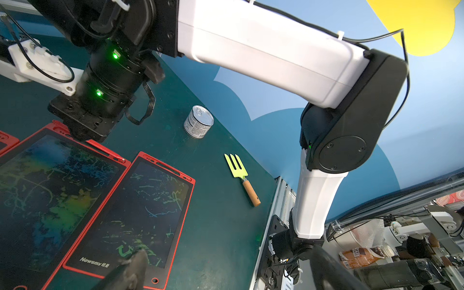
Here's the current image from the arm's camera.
In the left-right direction, how far is the small can at pixel (199, 122) from the fingers? (Unit: centimetres)
8.4 centimetres left or so.
What advance is still needed to bring the fingertips level with the small can at pixel (199, 122)? (Unit: centimetres)
I'd say 38.4 centimetres.
